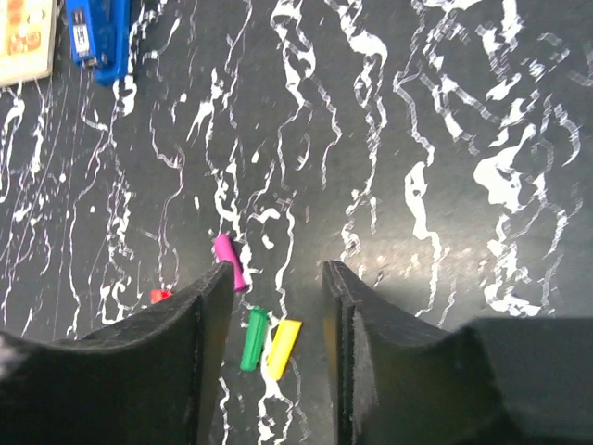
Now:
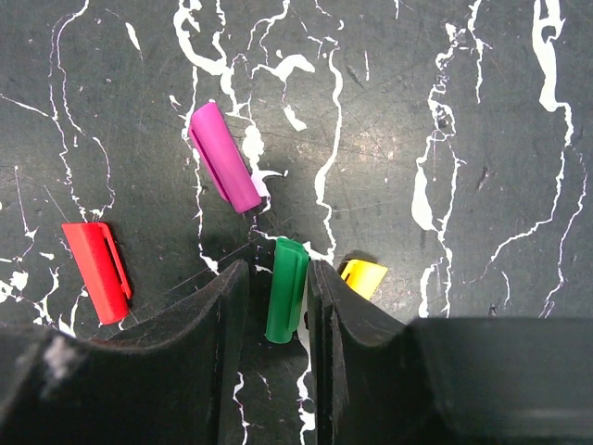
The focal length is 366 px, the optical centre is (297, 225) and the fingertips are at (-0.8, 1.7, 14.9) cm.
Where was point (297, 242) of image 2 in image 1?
[264, 310]
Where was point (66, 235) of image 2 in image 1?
[152, 295]
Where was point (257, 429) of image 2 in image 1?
[233, 432]
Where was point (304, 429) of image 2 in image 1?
[261, 439]
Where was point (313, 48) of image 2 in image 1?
[279, 205]
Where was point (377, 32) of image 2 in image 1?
[314, 196]
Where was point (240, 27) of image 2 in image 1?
[244, 196]
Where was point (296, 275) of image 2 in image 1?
[257, 329]
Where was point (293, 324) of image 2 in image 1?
[255, 360]
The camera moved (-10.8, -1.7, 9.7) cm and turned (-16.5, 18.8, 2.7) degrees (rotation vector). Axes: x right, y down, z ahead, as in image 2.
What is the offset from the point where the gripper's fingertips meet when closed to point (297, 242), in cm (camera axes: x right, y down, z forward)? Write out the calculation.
Same point in image 1: (264, 310)
Lens distortion: small
With the camera's turn undone = (264, 310) rotated by (16.5, -18.8, -2.7) degrees = (138, 209)
Parallax in x = 138 - 297 = -159 px
Pixels from centre = 138 - 297 = -159 px
Depth = (focal length × move right - pixels from centre × move ahead) / parallax = (366 × (-10.8) - (-159) × 9.7) / (-159) = (-3952.8 - (-1542.3)) / (-159) = -2410.5 / (-159) = 15.2 cm
Right of the camera = (x - centre x) × depth / focal length = (297 - 297) × 15.2 / 366 = 0.0 cm
Down from the camera = (y - centre y) × depth / focal length = (242 - 225) × 15.2 / 366 = 0.7 cm
From the fingertips = (right, down, depth) - fingertips = (0.0, 0.7, 15.2) - (-0.8, 1.7, 14.9) = (0.8, -1.0, 0.3) cm
Would closing now pinch that exact spot? maybe
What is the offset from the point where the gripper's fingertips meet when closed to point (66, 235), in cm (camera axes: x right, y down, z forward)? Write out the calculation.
Same point in image 1: (152, 295)
Lens distortion: small
With the camera's turn undone = (152, 295) rotated by (16.5, -18.8, -2.7) degrees = (-8, 203)
Parallax in x = -8 - 66 = -74 px
Pixels from centre = -8 - 297 = -305 px
Depth = (focal length × move right - pixels from centre × move ahead) / parallax = (366 × (-10.8) - (-305) × 9.7) / (-74) = (-3952.8 - (-2958.5)) / (-74) = -994.3 / (-74) = 13.4 cm
Right of the camera = (x - centre x) × depth / focal length = (66 - 297) × 13.4 / 366 = -8.5 cm
Down from the camera = (y - centre y) × depth / focal length = (235 - 225) × 13.4 / 366 = 0.4 cm
From the fingertips = (right, down, depth) - fingertips = (-8.5, 0.4, 13.4) - (-0.8, 1.7, 14.9) = (-7.7, -1.3, -1.5) cm
Would closing now pinch that exact spot? no
